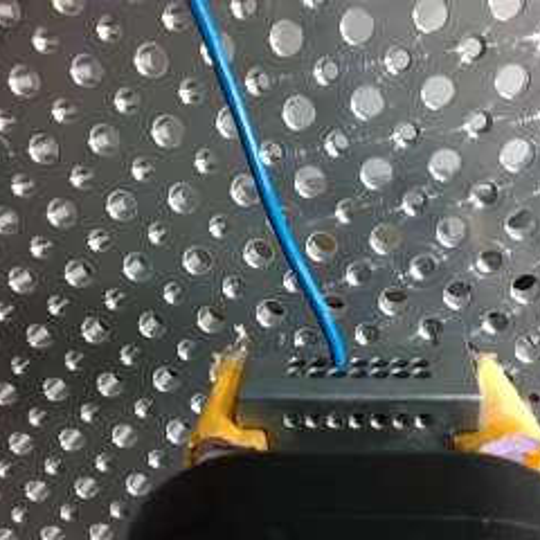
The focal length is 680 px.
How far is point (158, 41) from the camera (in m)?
0.19
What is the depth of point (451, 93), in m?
0.19
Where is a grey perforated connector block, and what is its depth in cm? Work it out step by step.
Pixel: (388, 403)
Opposite edges: (239, 400), (480, 397)
Size in the image = √((480 - 239)² + (400 - 397)²) = 241 px
Physical size ≈ 4.0 cm
Depth = focal length × physical size / size in the image = 680 × 4.0 / 241 = 11.3 cm
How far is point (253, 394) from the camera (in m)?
0.12
